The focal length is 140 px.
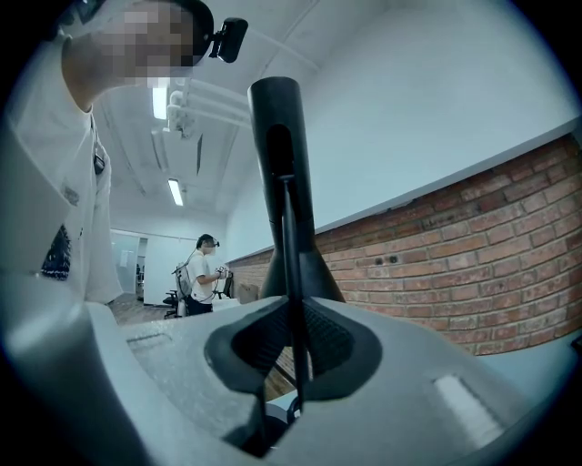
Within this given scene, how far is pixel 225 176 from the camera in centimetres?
252.0

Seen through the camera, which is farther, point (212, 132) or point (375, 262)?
point (212, 132)

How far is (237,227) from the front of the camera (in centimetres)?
253.1

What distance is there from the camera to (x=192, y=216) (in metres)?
3.530

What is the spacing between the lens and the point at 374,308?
1.856 feet

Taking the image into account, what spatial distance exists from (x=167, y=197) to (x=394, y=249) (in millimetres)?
4539

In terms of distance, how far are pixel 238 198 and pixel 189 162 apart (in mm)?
1214

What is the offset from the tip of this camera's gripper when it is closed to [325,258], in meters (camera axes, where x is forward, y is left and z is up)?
(0.774, -0.216, -0.137)

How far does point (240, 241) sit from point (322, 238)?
5.650ft

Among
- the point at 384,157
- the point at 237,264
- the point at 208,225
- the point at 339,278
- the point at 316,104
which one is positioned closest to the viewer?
the point at 384,157

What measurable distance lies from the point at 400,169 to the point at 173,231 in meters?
4.682

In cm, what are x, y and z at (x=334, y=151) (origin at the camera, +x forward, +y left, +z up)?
(72.4, -24.0, 46.4)

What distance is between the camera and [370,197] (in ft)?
1.750

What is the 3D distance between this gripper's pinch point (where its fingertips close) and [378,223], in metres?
0.669

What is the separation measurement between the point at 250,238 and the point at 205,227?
278.4 cm

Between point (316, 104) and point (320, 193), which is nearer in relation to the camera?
point (320, 193)

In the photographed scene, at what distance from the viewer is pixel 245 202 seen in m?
2.248

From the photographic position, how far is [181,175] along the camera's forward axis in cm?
204.0

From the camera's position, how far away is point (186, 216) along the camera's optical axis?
135.21 inches

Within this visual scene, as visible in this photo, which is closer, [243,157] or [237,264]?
[243,157]

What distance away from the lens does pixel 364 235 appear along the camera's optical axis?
26.54 inches

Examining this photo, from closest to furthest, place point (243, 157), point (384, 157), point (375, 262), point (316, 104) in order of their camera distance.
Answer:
point (384, 157), point (375, 262), point (316, 104), point (243, 157)

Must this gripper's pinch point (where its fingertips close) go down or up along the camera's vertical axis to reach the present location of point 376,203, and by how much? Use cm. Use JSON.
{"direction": "up", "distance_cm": 16.4}

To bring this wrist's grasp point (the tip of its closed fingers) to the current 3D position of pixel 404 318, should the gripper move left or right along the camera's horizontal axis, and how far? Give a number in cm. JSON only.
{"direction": "right", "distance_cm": 49.3}

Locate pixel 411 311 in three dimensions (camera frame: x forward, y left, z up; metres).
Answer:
(0.422, -0.502, -0.347)

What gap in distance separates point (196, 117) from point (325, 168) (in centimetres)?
197.1

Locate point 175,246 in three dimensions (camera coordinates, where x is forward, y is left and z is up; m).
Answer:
(3.090, 3.284, -0.442)
